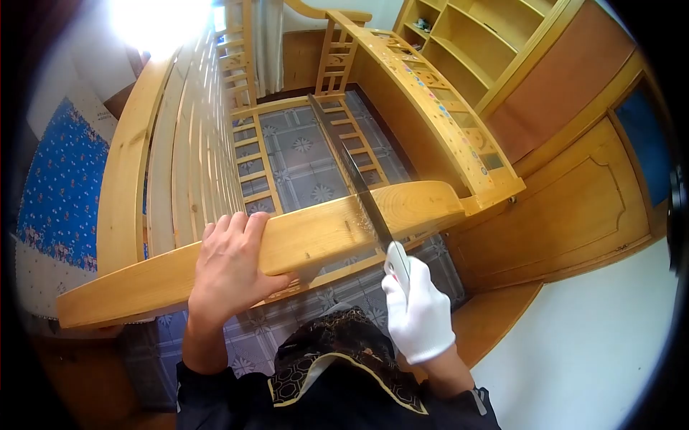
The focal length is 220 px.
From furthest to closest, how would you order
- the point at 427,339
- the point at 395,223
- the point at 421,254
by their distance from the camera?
1. the point at 421,254
2. the point at 395,223
3. the point at 427,339

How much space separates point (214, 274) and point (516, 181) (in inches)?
48.42

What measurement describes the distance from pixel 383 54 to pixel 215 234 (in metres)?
1.332

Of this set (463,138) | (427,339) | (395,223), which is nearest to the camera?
(427,339)

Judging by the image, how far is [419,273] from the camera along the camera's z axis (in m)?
0.234

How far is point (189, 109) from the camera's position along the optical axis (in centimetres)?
59.5

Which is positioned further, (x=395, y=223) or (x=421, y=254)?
(x=421, y=254)

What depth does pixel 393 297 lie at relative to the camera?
0.780 ft

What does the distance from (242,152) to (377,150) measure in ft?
4.638

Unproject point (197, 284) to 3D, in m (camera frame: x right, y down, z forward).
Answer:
(-0.165, 0.069, 0.194)

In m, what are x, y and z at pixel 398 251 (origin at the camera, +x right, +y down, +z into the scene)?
(0.057, 0.034, 0.246)

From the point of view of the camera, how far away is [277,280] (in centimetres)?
24.3

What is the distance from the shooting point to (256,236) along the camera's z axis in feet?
0.770

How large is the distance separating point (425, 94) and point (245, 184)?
1.685 meters

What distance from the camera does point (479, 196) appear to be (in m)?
0.771

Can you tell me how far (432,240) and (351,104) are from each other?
1.833 meters

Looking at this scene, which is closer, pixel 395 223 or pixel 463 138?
pixel 395 223

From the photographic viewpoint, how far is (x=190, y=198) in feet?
1.742

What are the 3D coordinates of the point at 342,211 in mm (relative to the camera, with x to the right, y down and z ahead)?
(-7, -13, 290)

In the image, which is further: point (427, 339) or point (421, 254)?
point (421, 254)

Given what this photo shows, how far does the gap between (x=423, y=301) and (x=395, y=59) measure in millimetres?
1337

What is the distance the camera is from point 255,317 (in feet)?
4.964

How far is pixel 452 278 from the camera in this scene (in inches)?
76.04
